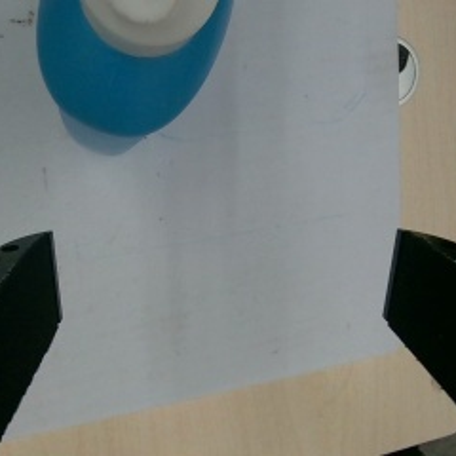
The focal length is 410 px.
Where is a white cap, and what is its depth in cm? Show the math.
Position in the image: (147, 27)
Endpoints: (94, 28), (200, 28)
Size in the image = 200 − 94 = 106 px
Real size ≈ 2.6 cm
Depth = focal length × real size ÷ size in the image = 410 × 2.6 ÷ 106 = 10.1 cm
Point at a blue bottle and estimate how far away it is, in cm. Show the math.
Position in the image: (124, 90)
Endpoints: (42, 68), (209, 68)
Size in the image = 209 − 42 = 167 px
Real size ≈ 4.7 cm
Depth = focal length × real size ÷ size in the image = 410 × 4.7 ÷ 167 = 11.5 cm
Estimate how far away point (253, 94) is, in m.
0.290
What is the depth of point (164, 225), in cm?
29.2
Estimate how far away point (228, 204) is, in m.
0.299
